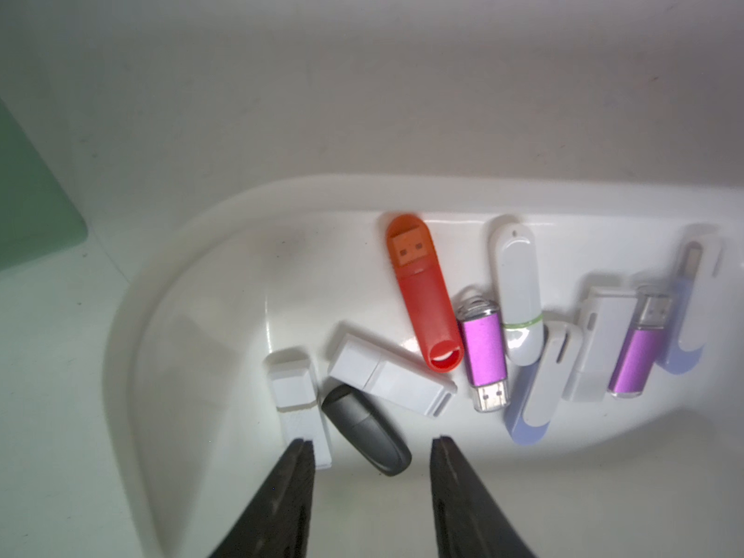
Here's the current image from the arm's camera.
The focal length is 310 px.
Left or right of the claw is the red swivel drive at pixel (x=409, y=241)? The red swivel drive at pixel (x=409, y=241)? right.
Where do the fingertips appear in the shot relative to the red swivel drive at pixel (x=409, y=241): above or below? The fingertips appear below the red swivel drive at pixel (x=409, y=241) in the shot.
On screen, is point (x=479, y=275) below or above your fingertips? Point (x=479, y=275) appears above the fingertips in the picture.
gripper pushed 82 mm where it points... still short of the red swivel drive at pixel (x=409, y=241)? no
